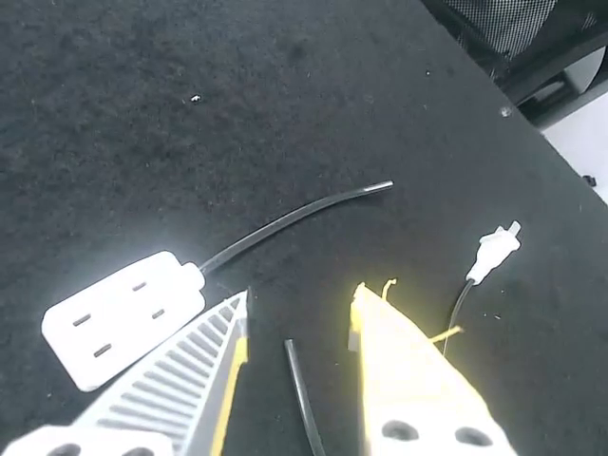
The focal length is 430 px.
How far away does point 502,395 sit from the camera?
251 millimetres

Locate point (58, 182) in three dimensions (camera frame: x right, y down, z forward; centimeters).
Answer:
(-8.7, -1.4, 16.1)

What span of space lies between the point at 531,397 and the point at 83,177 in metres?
0.273

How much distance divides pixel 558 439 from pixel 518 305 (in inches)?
3.21

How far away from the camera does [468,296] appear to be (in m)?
0.268

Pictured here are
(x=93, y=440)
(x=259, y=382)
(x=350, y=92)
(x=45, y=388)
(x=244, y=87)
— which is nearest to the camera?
(x=93, y=440)

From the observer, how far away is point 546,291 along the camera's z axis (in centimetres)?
30.6

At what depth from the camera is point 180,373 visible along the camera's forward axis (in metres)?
0.087

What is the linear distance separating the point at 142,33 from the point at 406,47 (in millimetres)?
174

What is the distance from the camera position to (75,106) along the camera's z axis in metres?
0.172

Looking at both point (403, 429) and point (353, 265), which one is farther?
point (353, 265)

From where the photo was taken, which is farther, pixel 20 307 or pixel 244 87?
pixel 244 87

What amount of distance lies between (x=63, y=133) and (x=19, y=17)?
0.167 feet

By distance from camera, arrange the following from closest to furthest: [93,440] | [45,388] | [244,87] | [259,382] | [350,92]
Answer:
[93,440] < [45,388] < [259,382] < [244,87] < [350,92]

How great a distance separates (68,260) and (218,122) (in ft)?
0.293

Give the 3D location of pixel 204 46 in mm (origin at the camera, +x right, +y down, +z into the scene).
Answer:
(-43, -85, 211)

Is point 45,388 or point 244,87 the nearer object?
point 45,388

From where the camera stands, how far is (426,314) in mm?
245

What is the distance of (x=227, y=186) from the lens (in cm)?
19.5

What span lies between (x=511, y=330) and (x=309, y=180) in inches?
6.60

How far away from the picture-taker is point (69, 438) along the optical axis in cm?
6.5

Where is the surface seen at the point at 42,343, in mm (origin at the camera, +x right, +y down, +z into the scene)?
(-83, 40, 143)

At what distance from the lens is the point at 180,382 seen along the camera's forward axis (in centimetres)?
8.5
